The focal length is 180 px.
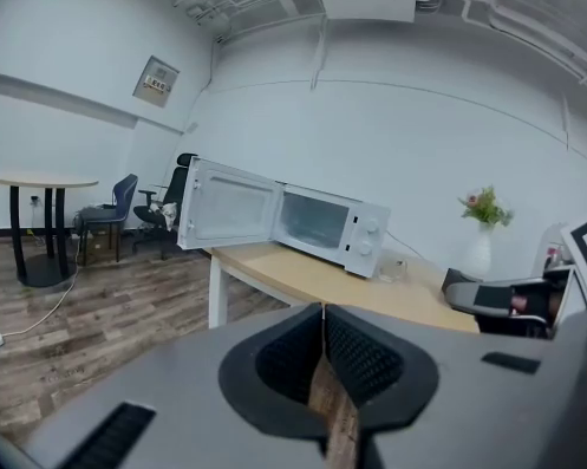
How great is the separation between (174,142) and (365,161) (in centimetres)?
259.2

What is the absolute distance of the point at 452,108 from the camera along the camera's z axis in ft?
2.934

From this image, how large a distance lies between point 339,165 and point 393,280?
1.065 meters

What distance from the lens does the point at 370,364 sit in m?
0.067

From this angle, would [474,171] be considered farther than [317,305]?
Yes

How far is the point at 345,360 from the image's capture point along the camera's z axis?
86mm

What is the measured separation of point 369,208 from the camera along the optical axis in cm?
53.4

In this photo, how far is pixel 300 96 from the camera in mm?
1481

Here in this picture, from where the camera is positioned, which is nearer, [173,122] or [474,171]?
[474,171]

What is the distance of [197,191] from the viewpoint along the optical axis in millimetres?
443

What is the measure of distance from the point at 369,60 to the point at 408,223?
1.617 m

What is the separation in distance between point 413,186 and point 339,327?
1408 mm

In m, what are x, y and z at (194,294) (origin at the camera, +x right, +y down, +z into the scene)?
(-0.851, 0.519, 1.448)

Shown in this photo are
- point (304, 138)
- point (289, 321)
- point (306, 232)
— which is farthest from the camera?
point (304, 138)

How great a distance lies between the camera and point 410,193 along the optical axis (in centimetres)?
113.5

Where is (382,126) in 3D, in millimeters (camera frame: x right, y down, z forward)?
(704, -877, 1182)

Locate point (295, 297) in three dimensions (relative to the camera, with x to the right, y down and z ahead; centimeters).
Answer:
(0.4, 16.1, 45.2)

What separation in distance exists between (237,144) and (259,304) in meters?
1.653

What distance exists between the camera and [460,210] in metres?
0.977

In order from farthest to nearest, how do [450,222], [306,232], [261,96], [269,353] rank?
[261,96] > [450,222] > [306,232] > [269,353]

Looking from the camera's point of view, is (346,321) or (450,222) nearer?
(346,321)

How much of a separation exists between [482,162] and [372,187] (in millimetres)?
942

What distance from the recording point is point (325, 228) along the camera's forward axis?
36.14 inches
